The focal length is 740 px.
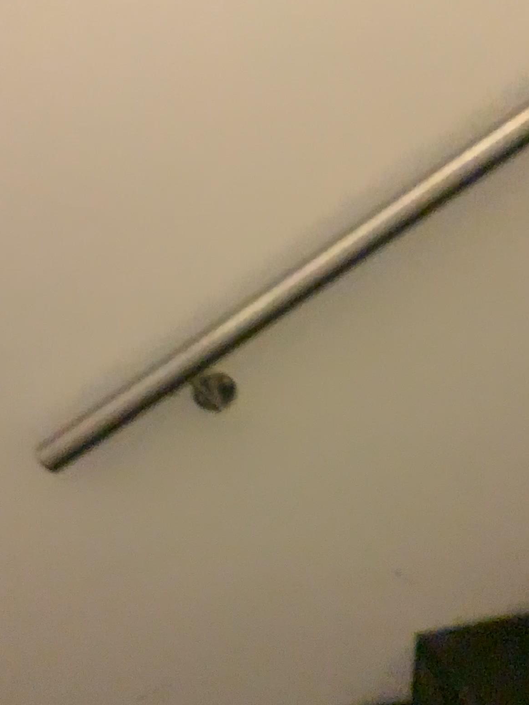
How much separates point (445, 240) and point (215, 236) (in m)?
0.31

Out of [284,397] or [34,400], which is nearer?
[34,400]

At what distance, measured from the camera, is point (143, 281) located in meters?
0.93

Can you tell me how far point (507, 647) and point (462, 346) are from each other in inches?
22.7

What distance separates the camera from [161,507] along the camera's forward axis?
109 centimetres

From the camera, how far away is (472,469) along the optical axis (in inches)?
46.7

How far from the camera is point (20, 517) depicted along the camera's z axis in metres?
1.05

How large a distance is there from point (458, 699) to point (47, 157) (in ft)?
3.35

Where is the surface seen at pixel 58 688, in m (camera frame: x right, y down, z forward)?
(-0.33, 0.54, 1.20)

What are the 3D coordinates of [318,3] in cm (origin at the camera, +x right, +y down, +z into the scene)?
(6, -39, 83)

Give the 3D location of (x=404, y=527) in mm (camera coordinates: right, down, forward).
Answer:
(231, 290, 1213)

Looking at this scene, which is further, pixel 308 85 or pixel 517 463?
pixel 517 463

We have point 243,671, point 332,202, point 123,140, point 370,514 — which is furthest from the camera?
point 243,671

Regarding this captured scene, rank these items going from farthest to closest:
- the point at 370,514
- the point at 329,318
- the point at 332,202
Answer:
the point at 370,514 > the point at 329,318 > the point at 332,202

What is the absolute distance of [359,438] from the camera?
111 centimetres

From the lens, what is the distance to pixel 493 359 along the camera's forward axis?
43.0 inches

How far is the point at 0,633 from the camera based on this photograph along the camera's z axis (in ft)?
3.69

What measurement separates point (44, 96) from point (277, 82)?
10.2 inches

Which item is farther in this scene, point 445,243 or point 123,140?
point 445,243

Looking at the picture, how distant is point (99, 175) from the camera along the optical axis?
867mm

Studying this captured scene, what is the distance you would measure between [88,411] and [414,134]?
0.54 meters

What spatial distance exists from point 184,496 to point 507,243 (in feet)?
1.92

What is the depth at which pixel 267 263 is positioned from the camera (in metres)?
0.96
